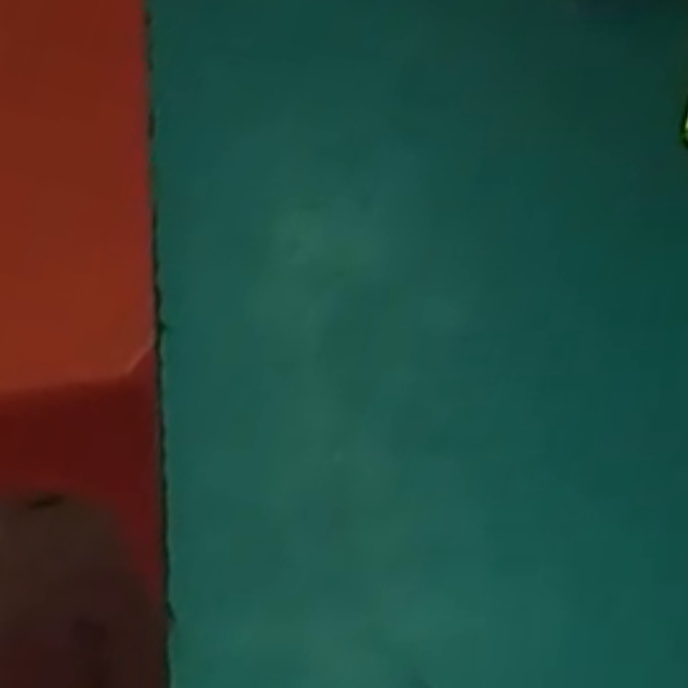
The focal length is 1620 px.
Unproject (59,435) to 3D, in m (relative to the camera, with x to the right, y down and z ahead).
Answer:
(-0.107, 0.035, 0.615)

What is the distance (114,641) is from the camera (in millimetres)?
1038

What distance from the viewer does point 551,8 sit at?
0.35 metres

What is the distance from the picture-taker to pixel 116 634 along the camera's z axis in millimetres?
1035

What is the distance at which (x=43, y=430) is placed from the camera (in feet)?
2.02

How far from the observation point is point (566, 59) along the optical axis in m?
0.35

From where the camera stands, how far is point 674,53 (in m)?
0.33

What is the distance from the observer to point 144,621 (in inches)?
39.86

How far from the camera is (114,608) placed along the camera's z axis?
103.4 centimetres

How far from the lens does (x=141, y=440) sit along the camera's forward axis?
0.62m
